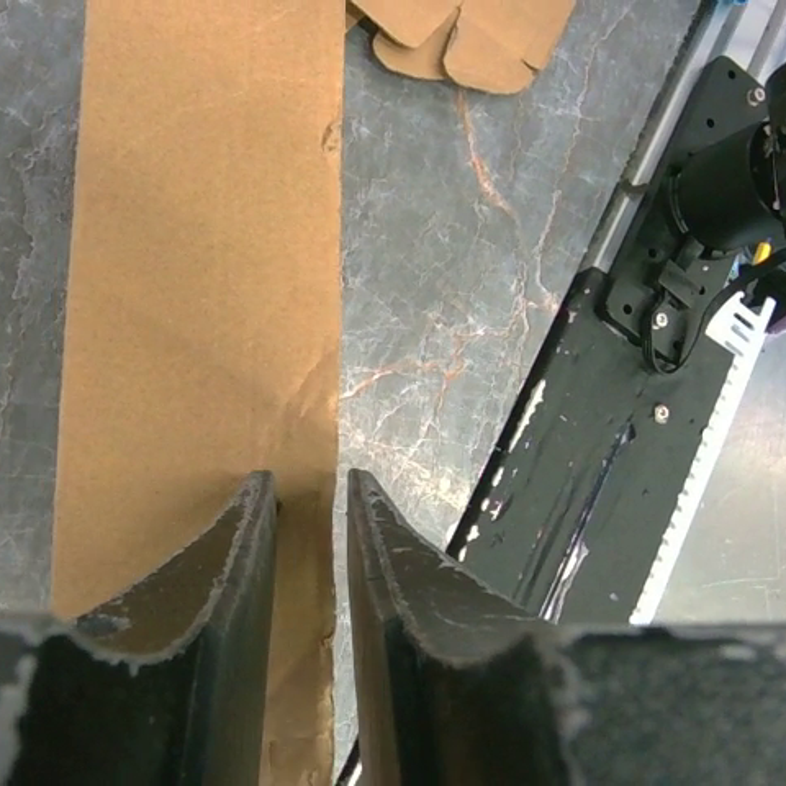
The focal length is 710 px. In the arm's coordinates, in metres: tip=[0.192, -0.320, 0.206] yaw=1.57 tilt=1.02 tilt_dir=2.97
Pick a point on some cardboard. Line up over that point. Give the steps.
Cardboard: pixel (202, 311)
Where the gripper would land: (301, 483)
Error right in the picture ≈ -0.022 m
Error up in the picture ≈ 0.038 m
Picture right, in the arm's axes = (cos(yaw), sin(yaw)) = (cos(1.57), sin(1.57)) = (0.001, 1.000)
Picture up, in the arm's axes = (-sin(yaw), cos(yaw)) = (-1.000, 0.001)
Move = error right * picture right + error up * picture up = -0.022 * (0.001, 1.000) + 0.038 * (-1.000, 0.001) = (-0.038, -0.022) m
Goal = tip + move = (0.192, -0.320) + (-0.038, -0.022) = (0.154, -0.342) m
Distance to move = sqrt((-0.038)^2 + (-0.022)^2) = 0.044 m
Lined up already (within 0.02 m)? 0.044 >= 0.02, so no
